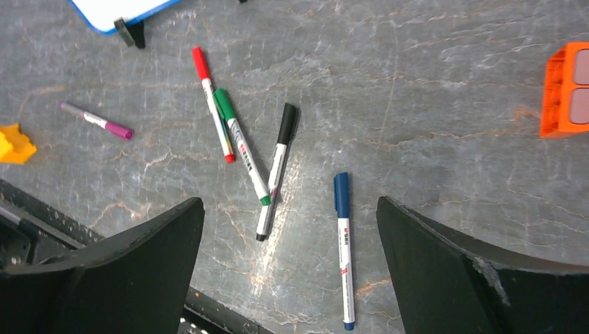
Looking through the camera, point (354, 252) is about 11.0 in away.
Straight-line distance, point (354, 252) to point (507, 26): 9.2 in.
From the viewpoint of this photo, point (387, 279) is 10.5 in away.
